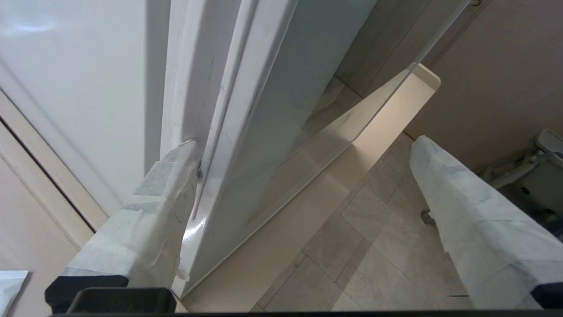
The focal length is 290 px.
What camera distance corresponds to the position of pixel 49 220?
0.934 ft

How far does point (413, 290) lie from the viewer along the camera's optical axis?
1.465m

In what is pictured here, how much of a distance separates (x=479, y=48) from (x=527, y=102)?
1.247 feet

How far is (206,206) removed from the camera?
0.152 meters

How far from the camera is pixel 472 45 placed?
157.3cm

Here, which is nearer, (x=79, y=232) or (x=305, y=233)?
(x=79, y=232)

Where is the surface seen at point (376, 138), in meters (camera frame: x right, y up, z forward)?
(0.187, 0.040, 0.575)

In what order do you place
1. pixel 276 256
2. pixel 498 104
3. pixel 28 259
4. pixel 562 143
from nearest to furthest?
pixel 28 259, pixel 276 256, pixel 562 143, pixel 498 104

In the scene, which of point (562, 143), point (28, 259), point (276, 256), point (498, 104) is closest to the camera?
point (28, 259)

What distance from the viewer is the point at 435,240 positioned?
1.706 meters

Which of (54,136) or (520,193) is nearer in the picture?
(54,136)

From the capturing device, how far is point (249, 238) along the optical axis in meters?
0.344

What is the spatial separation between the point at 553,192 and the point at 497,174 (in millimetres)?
235

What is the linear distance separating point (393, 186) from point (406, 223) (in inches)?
9.28

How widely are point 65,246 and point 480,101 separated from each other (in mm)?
1978

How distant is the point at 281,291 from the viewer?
3.944 ft

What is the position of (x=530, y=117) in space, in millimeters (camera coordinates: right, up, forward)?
(1330, 221, 1548)

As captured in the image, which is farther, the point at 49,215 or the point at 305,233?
the point at 305,233

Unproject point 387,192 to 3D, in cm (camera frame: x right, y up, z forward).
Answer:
(63.6, -20.3, 173.9)

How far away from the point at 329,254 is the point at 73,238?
125.1 centimetres

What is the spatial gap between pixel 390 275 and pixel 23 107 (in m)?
1.552

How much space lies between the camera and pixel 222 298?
29.8cm

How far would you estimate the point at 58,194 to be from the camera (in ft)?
0.922
